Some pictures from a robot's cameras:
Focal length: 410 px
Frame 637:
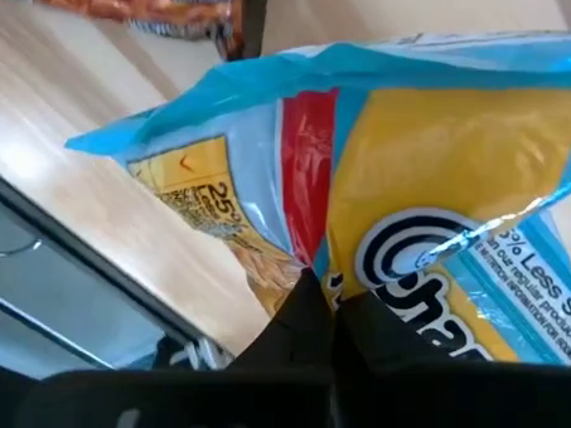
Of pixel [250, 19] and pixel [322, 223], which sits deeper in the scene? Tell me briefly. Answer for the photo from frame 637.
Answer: Pixel [250, 19] sits farther back.
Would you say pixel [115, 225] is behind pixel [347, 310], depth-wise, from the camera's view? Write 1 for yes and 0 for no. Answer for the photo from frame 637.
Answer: 1
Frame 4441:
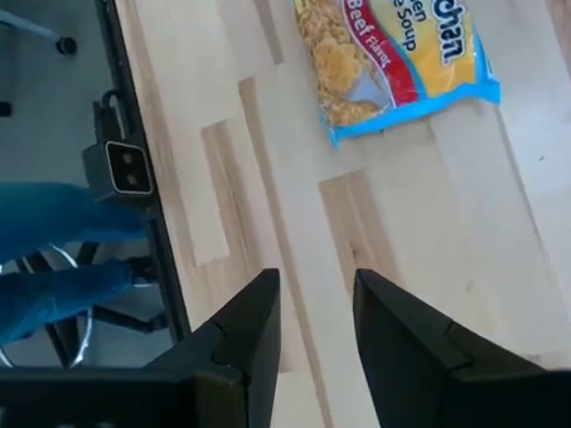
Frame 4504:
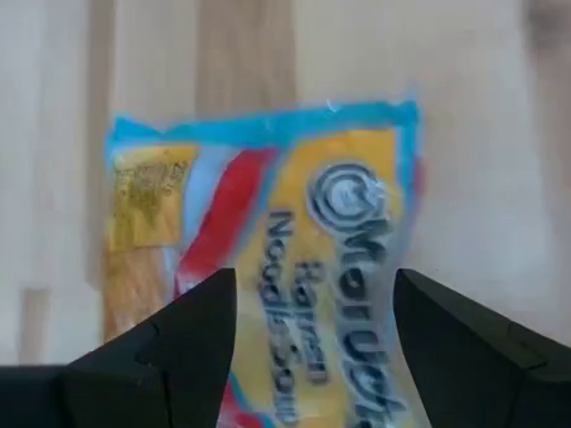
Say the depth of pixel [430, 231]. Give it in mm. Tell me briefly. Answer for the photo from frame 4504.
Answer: Somewhere near 148 mm.
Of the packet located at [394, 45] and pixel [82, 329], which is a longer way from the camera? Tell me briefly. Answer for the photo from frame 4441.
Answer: It's pixel [82, 329].
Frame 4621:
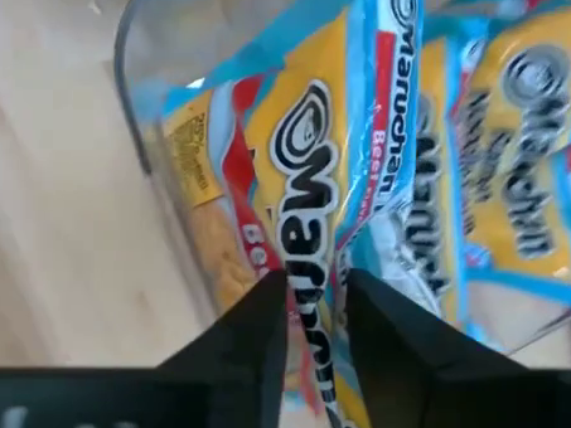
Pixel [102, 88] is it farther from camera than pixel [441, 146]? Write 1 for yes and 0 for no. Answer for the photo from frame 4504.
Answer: 1
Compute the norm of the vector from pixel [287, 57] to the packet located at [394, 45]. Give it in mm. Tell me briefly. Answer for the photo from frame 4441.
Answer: Around 92 mm.
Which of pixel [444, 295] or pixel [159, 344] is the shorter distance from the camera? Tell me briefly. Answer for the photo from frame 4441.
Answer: Pixel [444, 295] sits closer.
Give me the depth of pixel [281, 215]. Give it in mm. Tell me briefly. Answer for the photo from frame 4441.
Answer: The camera is 328 mm from pixel [281, 215].
